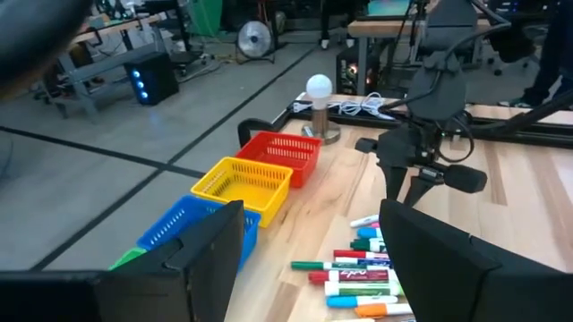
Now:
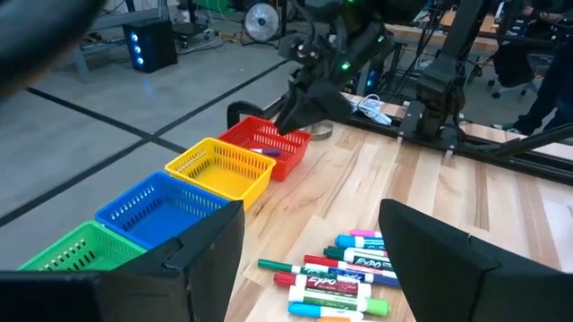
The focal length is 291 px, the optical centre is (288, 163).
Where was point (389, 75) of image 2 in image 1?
[387, 70]
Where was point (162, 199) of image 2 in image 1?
[192, 220]
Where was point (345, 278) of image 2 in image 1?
[374, 267]
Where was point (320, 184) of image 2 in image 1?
[337, 185]
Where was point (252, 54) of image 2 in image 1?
[249, 71]
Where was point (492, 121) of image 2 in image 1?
[498, 98]
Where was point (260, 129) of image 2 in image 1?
[273, 141]
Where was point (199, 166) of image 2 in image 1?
[221, 185]
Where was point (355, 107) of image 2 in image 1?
[359, 107]
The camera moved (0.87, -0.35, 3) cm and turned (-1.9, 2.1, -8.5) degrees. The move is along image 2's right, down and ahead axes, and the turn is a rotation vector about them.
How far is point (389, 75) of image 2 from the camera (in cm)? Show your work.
In image 1: (387, 70)
Lens distortion: small
Without the rotation = (387, 70) rotated by (1.9, -2.1, 8.5) degrees = (389, 75)
Shift in x = 389 - 389 = 0 px, too small to triangulate
Depth by eye: about 267.9 cm
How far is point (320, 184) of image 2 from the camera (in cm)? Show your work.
In image 1: (337, 185)
Lens distortion: small
Without the rotation = (337, 185) rotated by (1.9, -2.1, 8.5) degrees = (323, 181)
Shift in x = 323 - 320 = 3 px, too small to triangulate
Depth by eye: about 53.7 cm
